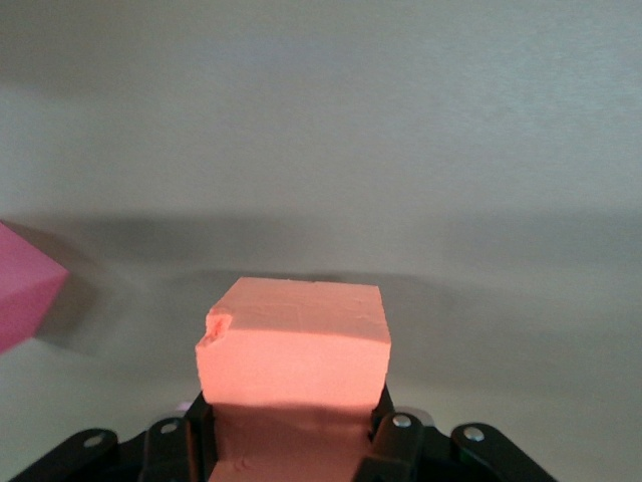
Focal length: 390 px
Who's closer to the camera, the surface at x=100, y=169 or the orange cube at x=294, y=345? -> orange cube at x=294, y=345
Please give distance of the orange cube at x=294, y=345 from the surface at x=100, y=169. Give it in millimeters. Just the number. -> 188
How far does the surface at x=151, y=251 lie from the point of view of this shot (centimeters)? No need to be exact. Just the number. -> 24
